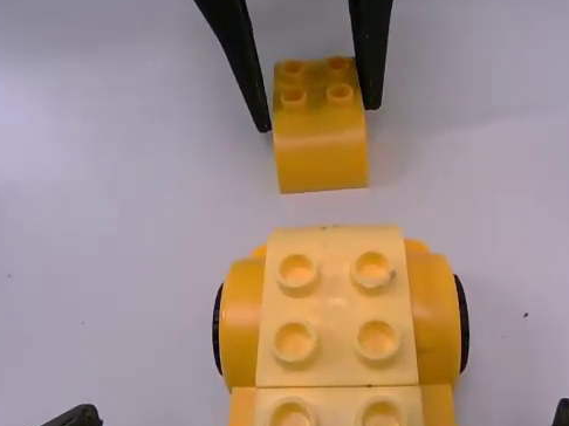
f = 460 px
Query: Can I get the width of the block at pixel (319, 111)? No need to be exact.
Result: Roughly 3 cm.
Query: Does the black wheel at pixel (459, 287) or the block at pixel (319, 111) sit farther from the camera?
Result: The block.
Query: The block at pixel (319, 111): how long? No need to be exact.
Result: Roughly 5 cm.
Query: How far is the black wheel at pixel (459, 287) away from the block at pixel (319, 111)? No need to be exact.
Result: Roughly 8 cm.
